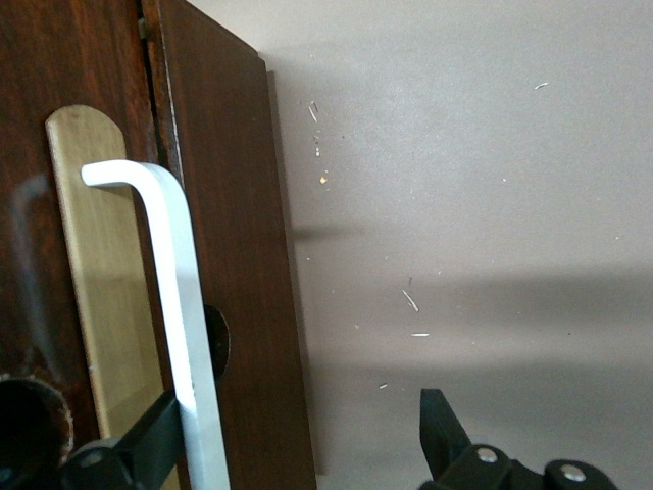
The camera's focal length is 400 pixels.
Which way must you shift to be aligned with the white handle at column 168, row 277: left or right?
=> left
